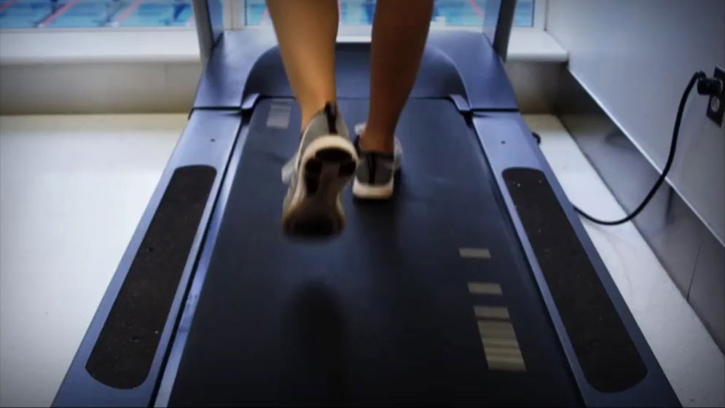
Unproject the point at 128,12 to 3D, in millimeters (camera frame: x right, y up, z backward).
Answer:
(-1119, 919, -3383)

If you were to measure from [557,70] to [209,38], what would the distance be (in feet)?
3.64

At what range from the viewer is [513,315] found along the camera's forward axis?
3.81 feet

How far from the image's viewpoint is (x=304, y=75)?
1.13 m

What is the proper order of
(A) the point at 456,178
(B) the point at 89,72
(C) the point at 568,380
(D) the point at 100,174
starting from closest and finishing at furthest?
(C) the point at 568,380
(A) the point at 456,178
(D) the point at 100,174
(B) the point at 89,72

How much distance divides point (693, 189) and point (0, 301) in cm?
141

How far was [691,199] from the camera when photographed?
1441 mm

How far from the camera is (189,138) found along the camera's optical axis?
1.67 m

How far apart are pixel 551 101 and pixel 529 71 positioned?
0.13m

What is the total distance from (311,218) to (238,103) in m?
0.86

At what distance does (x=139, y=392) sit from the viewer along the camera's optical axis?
1007 millimetres

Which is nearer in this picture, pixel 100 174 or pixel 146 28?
pixel 100 174

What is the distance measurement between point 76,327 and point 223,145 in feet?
1.75

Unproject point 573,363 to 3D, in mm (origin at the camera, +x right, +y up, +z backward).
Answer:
(318, -240, -1067)

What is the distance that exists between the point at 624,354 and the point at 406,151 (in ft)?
2.37

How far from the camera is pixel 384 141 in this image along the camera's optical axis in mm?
1323

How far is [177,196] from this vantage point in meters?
1.47

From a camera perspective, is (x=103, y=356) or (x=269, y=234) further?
(x=269, y=234)

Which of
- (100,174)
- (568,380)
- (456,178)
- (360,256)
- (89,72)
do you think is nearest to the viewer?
(568,380)

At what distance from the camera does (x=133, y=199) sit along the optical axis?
1.78 metres

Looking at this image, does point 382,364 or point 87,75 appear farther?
point 87,75

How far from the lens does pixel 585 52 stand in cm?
210

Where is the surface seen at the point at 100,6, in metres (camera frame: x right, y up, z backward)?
(-1.25, 0.94, -3.37)
